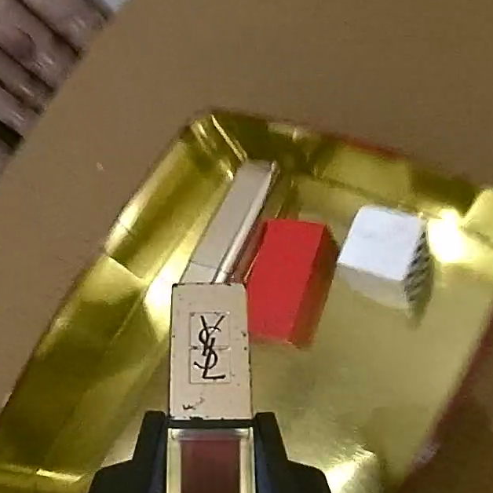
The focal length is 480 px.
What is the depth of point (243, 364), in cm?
11.9
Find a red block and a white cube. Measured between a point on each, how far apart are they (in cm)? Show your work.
Red block: at (289, 278), depth ≈ 22.6 cm
White cube: at (383, 250), depth ≈ 19.0 cm
Difference across the image ≈ 3.6 cm
Depth difference = 22.6 − 19.0 = 3.6 cm
Straight-line distance = √(difference across the image² + depth difference²) = √(3.6² + 3.6²) = 5.1 cm
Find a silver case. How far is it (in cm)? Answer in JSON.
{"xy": [232, 217], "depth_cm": 25.1}
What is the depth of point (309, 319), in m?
0.227
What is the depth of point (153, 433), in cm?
10.8
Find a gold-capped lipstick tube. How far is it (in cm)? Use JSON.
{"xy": [210, 351], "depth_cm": 12.0}
